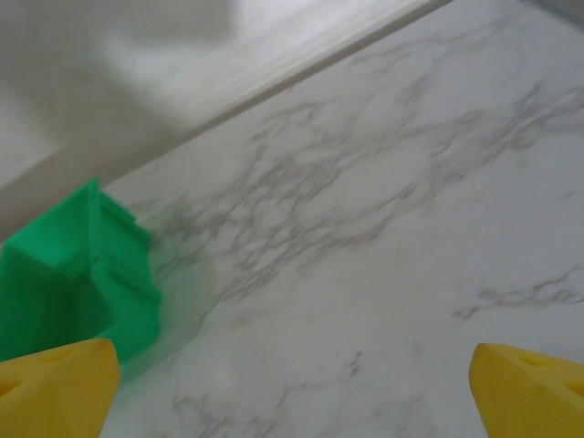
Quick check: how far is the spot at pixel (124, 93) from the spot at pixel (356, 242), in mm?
Approx. 361 millimeters.
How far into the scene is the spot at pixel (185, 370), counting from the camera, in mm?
Approx. 280 millimeters.
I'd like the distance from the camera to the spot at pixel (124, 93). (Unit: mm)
Approx. 452 millimeters.
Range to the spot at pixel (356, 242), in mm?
Approx. 281 millimeters.
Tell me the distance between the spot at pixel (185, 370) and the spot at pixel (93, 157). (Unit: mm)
Approx. 369 millimeters.
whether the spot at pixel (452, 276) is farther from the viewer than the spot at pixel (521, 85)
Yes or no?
No.
